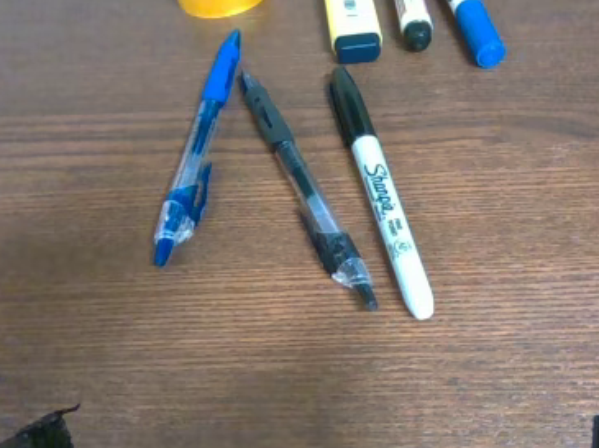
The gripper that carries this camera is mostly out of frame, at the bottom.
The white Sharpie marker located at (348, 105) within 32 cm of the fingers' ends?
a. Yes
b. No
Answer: a
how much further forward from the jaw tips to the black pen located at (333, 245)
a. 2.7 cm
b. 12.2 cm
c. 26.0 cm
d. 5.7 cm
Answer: b
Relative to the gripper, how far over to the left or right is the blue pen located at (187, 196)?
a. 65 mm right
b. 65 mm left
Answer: b
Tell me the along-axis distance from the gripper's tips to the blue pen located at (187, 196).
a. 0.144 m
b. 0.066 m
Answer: a
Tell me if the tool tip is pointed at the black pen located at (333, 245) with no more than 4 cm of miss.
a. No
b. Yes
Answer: b
